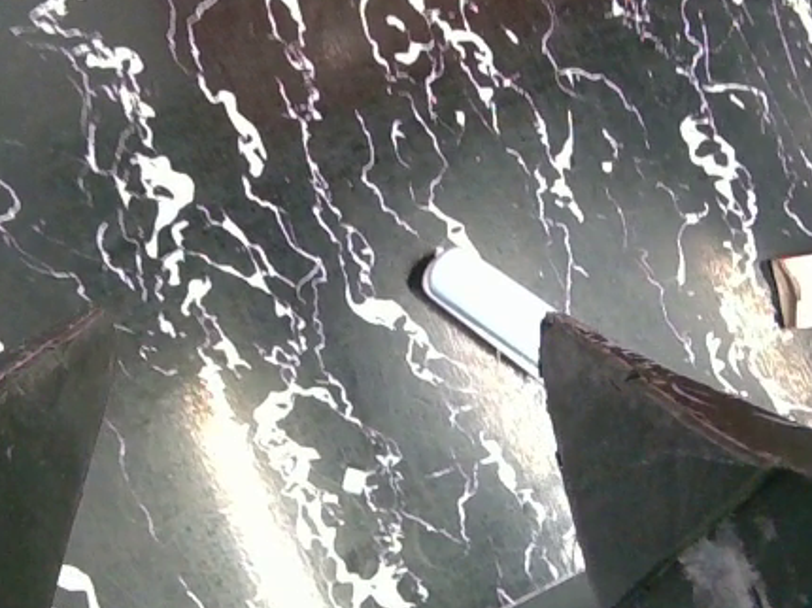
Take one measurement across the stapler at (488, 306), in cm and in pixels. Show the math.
Actual size ≈ 3.2 cm
Opposite edges: (472, 329), (509, 278)
Size in the image = sqrt((509 - 472)^2 + (329 - 278)^2) = 63 px
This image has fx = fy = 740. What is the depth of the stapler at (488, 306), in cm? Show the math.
Depth = focal length * actual size / size in the image = 740 * 3.2 / 63 = 37.6 cm
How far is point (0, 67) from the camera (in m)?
0.425
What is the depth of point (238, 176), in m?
0.422
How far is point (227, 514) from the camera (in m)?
0.400
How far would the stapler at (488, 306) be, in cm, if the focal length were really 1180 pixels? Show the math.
Depth = focal length * actual size / size in the image = 1180 * 3.2 / 63 = 59.9 cm
